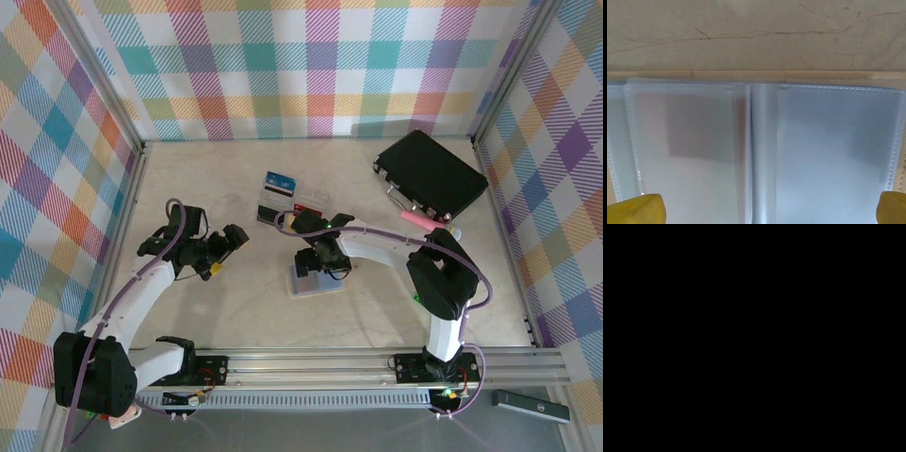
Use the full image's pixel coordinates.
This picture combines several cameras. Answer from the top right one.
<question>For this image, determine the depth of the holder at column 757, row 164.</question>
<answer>0.113 m</answer>
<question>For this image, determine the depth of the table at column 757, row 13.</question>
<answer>0.101 m</answer>
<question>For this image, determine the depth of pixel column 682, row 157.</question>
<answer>0.118 m</answer>
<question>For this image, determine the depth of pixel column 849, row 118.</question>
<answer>0.109 m</answer>
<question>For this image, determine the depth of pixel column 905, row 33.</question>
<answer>0.095 m</answer>
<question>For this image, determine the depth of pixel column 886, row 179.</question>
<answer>0.114 m</answer>
